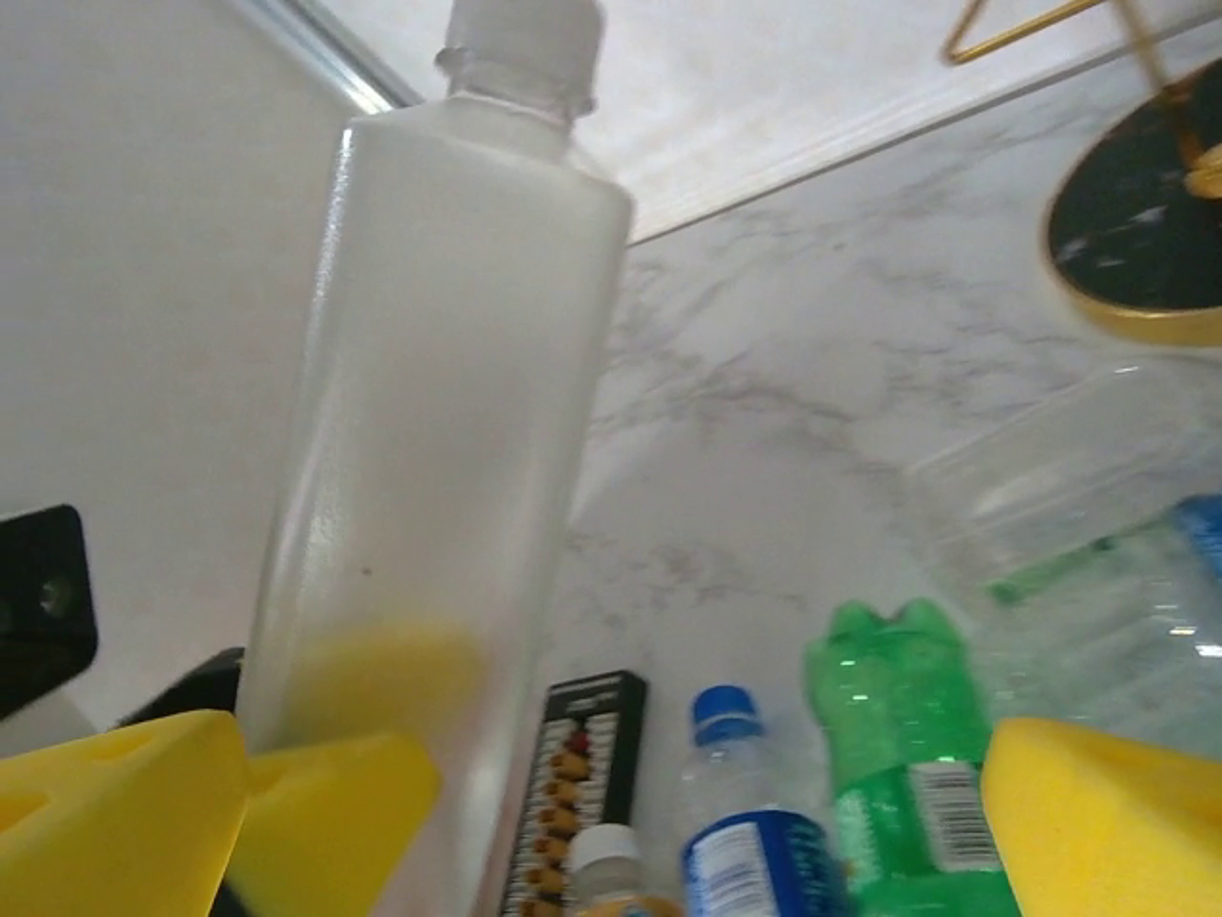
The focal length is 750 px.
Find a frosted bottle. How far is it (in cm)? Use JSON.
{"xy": [440, 440], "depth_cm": 13.8}
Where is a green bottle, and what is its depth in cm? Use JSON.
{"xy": [907, 763], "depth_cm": 23.1}
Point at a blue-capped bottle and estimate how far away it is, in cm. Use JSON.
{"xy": [757, 822], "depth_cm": 26.6}
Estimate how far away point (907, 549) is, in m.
0.34
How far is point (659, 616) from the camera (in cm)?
44.2
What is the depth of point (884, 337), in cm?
43.3
